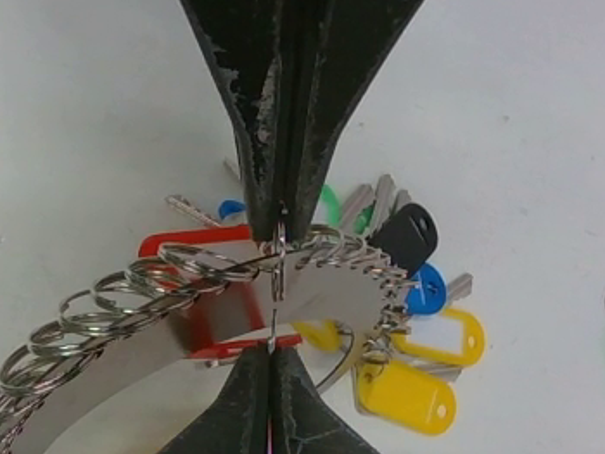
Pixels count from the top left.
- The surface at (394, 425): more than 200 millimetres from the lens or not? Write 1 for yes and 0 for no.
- 1
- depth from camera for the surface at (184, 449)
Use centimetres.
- About 9 centimetres
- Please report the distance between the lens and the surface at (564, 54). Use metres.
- About 0.34 metres
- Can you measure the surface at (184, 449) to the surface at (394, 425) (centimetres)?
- About 18 centimetres
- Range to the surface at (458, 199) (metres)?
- About 0.29 metres
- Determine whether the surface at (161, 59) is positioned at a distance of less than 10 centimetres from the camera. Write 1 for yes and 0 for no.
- 0
